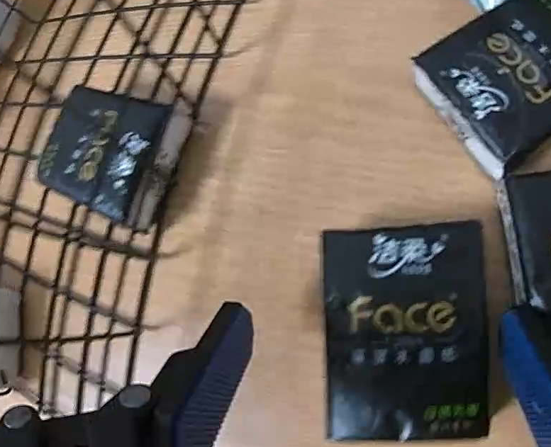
How far does the point at (306, 52) lie from the point of view of this shot?

~16.1 centimetres

Give me the depth of pixel (253, 236).

~15.2 centimetres

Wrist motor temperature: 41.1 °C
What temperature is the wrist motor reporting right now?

The wrist motor is reporting 41.1 °C.

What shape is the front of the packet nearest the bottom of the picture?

Its front is rectangular.

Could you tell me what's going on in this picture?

Several small dark packets with printed lettering lie on a light wood-coloured surface, one of them resting on a black wire mesh at the left, with gripper fingers showing at the bottom and right edges.

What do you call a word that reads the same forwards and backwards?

It is called a palindrome.

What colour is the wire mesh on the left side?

The wire mesh is black.

